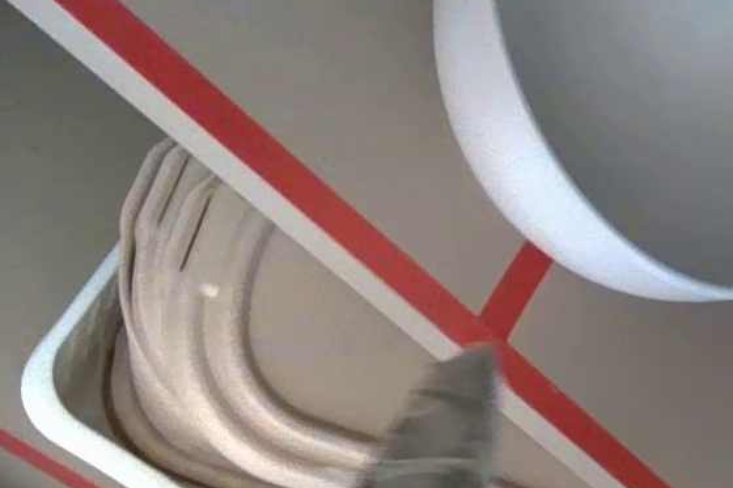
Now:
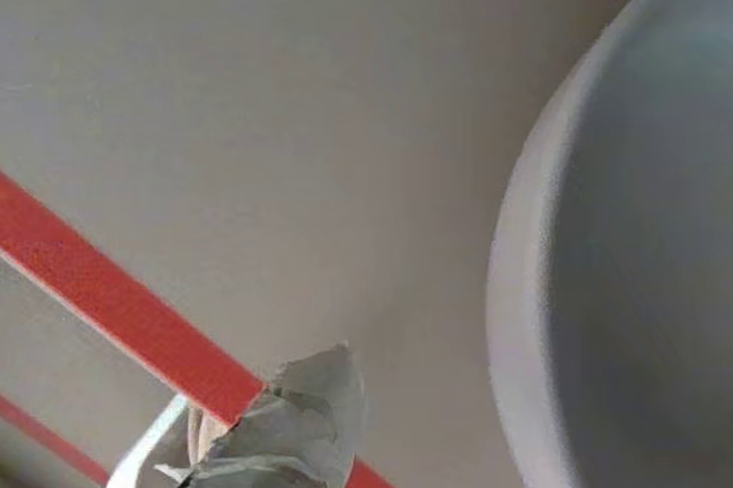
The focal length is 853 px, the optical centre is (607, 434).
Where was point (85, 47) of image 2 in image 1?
out of view
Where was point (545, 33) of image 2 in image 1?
out of view
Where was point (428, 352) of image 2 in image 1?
[378, 104]
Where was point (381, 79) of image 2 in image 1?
out of view
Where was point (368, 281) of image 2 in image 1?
[328, 43]
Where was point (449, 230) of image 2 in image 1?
[386, 9]
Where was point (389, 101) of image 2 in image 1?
out of view
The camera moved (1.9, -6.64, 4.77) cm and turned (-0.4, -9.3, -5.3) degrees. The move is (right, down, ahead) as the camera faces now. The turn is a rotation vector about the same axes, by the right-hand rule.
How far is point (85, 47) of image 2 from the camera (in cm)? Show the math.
In image 1: out of view, so can't triangulate
Depth by eye: about 12.6 cm
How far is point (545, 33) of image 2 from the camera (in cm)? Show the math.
In image 1: out of view, so can't triangulate
Depth by eye: about 15.7 cm
